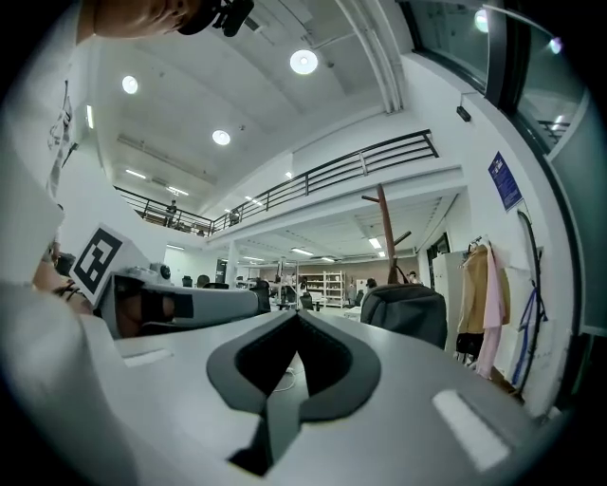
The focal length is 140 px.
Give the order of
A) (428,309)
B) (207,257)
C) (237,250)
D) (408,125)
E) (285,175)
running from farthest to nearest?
(207,257), (285,175), (237,250), (408,125), (428,309)

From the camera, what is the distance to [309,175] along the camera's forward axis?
3.266 meters

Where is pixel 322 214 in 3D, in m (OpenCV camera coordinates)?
(0.381, -0.472, 2.571)

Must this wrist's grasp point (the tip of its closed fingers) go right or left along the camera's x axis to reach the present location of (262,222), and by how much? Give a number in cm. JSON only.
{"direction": "left", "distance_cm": 101.3}

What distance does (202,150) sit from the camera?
433.7 centimetres

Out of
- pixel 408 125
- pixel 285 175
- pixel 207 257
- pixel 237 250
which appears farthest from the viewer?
pixel 207 257

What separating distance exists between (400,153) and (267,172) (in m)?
4.174

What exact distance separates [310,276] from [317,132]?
18.043 feet

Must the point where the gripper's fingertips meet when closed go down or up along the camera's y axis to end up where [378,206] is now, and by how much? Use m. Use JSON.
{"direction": "up", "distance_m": 0.604}

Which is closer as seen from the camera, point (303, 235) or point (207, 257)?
point (303, 235)

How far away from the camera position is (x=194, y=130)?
3.489m

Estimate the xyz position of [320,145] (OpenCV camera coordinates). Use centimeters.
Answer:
(48.5, -256.6, 343.1)

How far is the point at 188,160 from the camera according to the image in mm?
4632

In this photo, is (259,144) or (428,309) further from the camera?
(259,144)

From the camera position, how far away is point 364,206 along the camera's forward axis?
213.0cm

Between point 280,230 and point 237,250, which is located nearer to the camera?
point 280,230

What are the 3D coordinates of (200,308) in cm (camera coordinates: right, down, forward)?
(-7.7, 5.2, 8.9)

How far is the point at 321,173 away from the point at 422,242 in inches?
178.99

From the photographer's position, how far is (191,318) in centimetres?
8.3

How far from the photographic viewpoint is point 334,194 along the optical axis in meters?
2.399

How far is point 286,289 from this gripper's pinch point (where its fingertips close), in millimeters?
3299

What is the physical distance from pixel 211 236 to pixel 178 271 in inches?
92.64

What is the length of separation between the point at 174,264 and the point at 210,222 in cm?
252.1

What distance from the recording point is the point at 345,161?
2.736 m

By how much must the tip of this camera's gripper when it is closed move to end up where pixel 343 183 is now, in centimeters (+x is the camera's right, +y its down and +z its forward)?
(73.8, -105.6, 225.1)

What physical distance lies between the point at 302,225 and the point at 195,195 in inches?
290.32

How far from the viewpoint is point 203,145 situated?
4138mm
